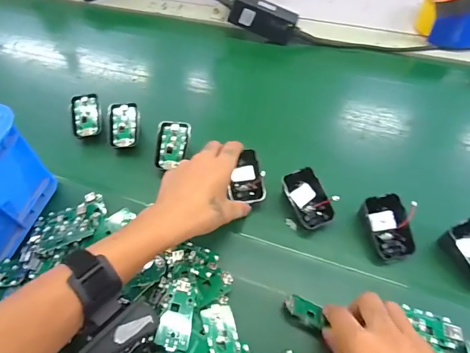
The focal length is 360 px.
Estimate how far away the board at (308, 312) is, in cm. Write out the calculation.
Edges: (283, 301), (327, 324)
Physical size: about 5.0 cm
Size in pixels = sqrt((327 - 283)^2 + (324 - 301)^2) = 50 px
Depth = focal length * physical size / size in pixels = 360 * 5.0 / 50 = 36.0 cm
